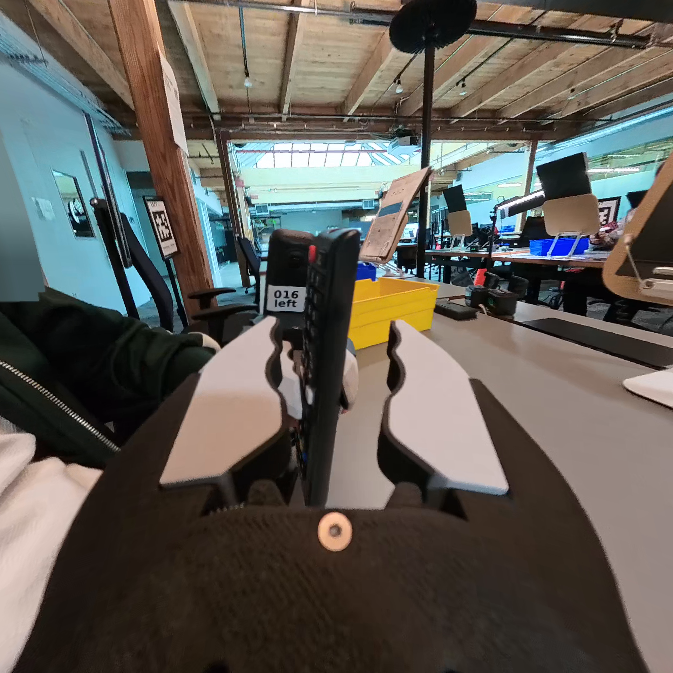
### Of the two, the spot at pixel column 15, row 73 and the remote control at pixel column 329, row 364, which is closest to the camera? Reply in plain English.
Between the spot at pixel column 15, row 73 and the remote control at pixel column 329, row 364, the one more in the foreground is the remote control at pixel column 329, row 364.

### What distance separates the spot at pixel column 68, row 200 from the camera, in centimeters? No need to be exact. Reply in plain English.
The spot at pixel column 68, row 200 sits 364 cm from the camera.

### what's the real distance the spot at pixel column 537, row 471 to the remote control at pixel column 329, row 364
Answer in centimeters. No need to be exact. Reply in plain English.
The remote control at pixel column 329, row 364 lies at a distance from the spot at pixel column 537, row 471 of about 9 cm.

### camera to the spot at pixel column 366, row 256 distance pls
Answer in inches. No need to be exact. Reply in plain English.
The spot at pixel column 366, row 256 sits 57 in from the camera.

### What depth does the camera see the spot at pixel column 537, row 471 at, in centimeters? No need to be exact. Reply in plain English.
From where the picture was taken, the spot at pixel column 537, row 471 is about 7 cm away.

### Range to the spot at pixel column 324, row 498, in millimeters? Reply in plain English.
The camera is separated from the spot at pixel column 324, row 498 by 175 mm.

